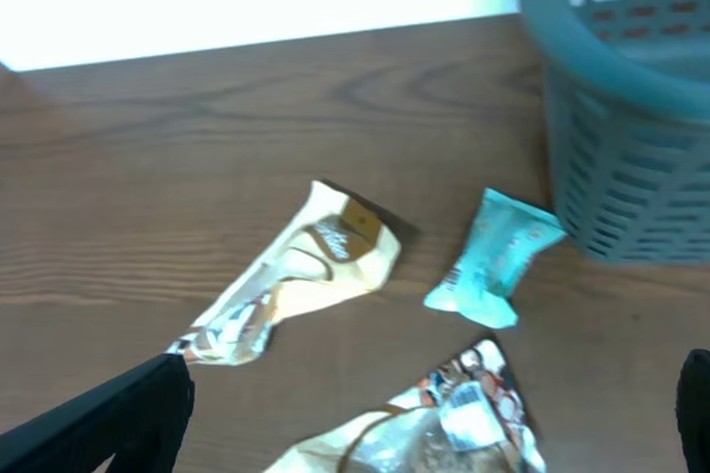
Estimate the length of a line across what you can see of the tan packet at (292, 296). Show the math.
Real span ~ 17.8 cm
Endpoints: (233, 364), (368, 210)
Apparent span = sqrt((368 - 233)**2 + (364 - 210)**2) = 205 px
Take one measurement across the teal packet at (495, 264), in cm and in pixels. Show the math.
Real span ~ 11.5 cm
Endpoints: (467, 317), (528, 205)
Apparent span = sqrt((528 - 467)**2 + (317 - 205)**2) = 128 px
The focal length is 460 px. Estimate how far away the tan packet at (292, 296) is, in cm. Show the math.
Distance = focal length * real span / apparent span = 460 * 17.8 / 205 = 39.9 cm
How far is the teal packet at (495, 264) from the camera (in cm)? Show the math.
Distance = focal length * real span / apparent span = 460 * 11.5 / 128 = 41.3 cm
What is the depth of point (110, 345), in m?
0.451
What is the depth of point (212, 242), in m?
0.483
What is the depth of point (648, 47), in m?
0.438
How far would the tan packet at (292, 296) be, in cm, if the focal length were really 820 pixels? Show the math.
Distance = focal length * real span / apparent span = 820 * 17.8 / 205 = 71.2 cm
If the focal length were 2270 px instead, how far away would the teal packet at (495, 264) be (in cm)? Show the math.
Distance = focal length * real span / apparent span = 2270 * 11.5 / 128 = 203.9 cm
